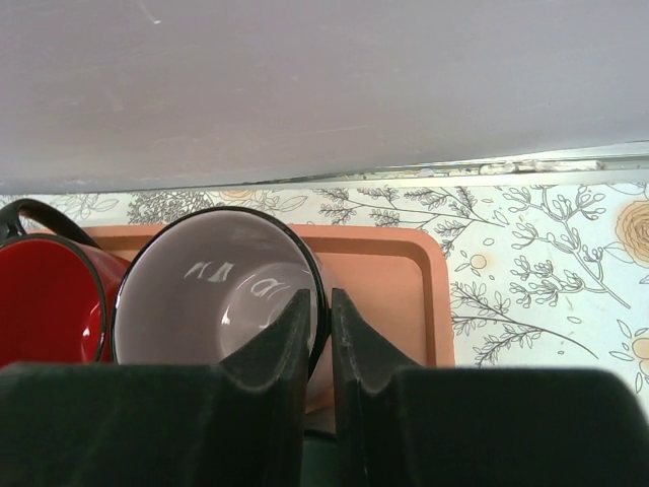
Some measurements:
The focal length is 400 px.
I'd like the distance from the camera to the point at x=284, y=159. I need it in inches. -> 10.8 inches
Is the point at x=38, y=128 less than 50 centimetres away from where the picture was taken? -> yes
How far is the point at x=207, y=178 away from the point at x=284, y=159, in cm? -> 6.6 centimetres
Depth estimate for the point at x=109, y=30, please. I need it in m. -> 0.179 metres
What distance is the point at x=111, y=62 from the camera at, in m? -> 0.198 metres
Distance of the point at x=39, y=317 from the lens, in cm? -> 21.4 centimetres
